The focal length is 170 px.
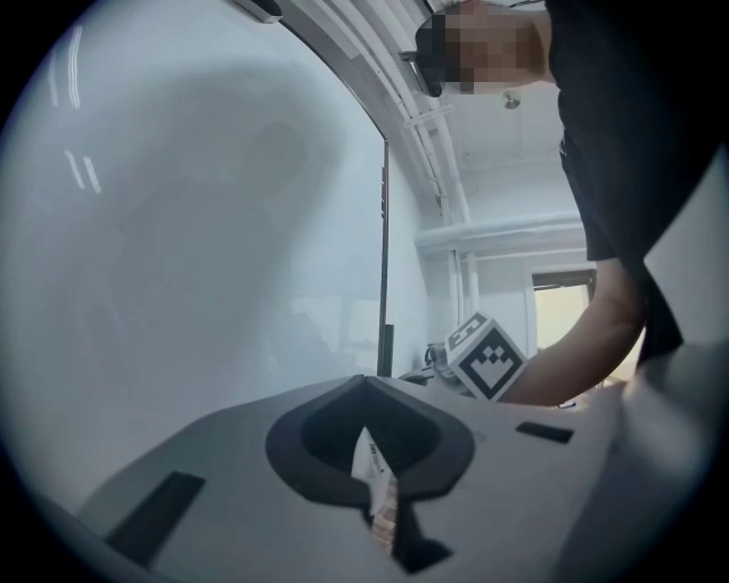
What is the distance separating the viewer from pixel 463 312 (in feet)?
5.19

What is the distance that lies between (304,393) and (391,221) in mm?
1319

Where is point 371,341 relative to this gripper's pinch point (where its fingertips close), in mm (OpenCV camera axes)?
(4, 35, 191)

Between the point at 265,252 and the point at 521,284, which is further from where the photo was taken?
the point at 521,284

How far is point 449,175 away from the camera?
158.5 cm

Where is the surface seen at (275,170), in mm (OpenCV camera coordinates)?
(-102, -138, 158)

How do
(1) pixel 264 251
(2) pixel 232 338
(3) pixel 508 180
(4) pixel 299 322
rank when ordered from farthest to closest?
(3) pixel 508 180 → (4) pixel 299 322 → (1) pixel 264 251 → (2) pixel 232 338

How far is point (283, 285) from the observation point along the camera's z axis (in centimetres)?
16.9

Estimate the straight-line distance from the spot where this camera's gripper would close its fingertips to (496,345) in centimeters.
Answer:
11.5

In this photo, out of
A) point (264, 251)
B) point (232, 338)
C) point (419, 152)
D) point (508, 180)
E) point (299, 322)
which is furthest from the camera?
point (508, 180)

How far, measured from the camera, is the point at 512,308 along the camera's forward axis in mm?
1462

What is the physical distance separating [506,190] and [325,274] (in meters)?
2.48

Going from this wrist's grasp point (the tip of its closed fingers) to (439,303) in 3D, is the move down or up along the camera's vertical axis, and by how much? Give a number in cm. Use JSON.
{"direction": "down", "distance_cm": 8.3}

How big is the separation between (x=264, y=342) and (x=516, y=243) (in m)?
1.99

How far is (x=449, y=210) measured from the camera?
1763mm

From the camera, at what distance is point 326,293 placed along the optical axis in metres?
0.22

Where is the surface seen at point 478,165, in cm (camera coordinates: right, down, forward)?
(148.9, -165.5, 171.4)

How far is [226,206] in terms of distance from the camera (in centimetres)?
11.9

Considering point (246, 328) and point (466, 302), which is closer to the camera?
point (246, 328)

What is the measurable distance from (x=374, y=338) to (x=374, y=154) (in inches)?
17.36

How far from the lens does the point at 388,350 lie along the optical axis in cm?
32.9

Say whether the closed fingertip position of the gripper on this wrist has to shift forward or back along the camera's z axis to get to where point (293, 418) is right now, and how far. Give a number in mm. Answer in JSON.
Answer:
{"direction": "back", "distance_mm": 56}

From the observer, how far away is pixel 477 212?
5.482ft

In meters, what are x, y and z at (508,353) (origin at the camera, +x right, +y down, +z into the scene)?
(0.134, 0.058, 0.129)

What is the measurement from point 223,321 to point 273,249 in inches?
3.30

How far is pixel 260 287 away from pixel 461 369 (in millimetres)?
203

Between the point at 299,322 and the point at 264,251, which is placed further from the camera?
the point at 299,322
